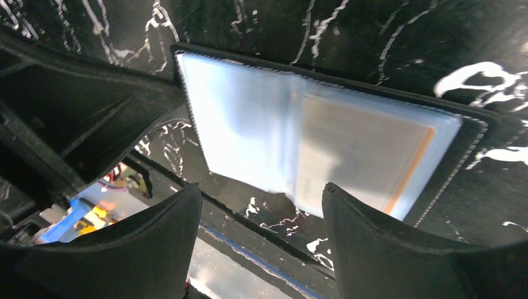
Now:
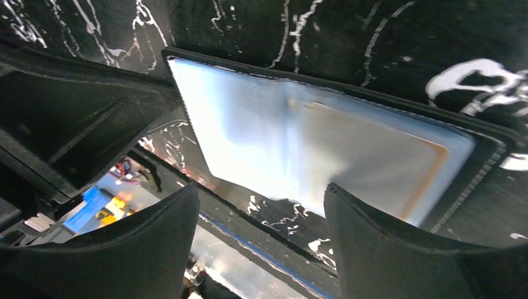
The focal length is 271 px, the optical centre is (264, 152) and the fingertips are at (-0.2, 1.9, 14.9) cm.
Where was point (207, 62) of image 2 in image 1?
[216, 56]
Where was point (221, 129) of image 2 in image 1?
[225, 122]
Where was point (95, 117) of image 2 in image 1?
[104, 113]
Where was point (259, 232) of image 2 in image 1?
[255, 236]
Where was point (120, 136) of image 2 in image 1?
[126, 132]
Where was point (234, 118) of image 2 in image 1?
[238, 111]
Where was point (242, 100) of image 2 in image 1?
[247, 93]
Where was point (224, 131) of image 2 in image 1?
[228, 124]
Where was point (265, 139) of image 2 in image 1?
[266, 131]
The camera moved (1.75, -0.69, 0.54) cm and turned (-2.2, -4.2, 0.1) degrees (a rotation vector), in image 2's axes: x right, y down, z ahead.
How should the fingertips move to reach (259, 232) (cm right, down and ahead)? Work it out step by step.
In image 1: (255, 236)
Lens distortion: small
Without the rotation = (255, 236) rotated by (2.2, 4.2, -0.1) degrees = (275, 225)
Shift in x = 275 - 259 = 16 px
Pixels from centre = 275 - 264 = 11 px
Depth = (focal length × move right - pixels from centre × move ahead) / shift = (271 × 1.75 - 11 × 0.54) / 16 = (474.25 - 5.94) / 16 = 468.31 / 16 = 29.3 cm
Right of the camera = (x - centre x) × depth / focal length = (259 - 264) × 29.3 / 271 = -0.5 cm
Down from the camera = (y - centre y) × depth / focal length = (232 - 152) × 29.3 / 271 = 8.6 cm
Offset = (right, down, depth) - fingertips = (-0.5, 8.6, 29.3) - (-0.2, 1.9, 14.9) = (-0.3, 6.7, 14.4) cm
Between the fingers? no
